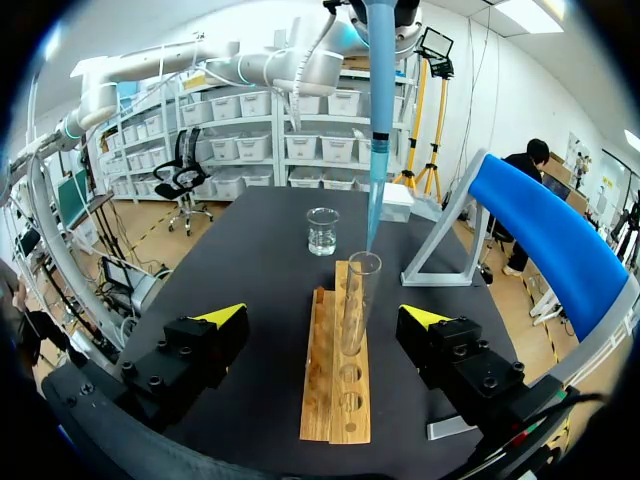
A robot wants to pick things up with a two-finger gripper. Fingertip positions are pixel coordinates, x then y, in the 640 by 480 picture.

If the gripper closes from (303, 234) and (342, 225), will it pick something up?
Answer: Yes

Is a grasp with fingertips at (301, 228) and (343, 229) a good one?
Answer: Yes

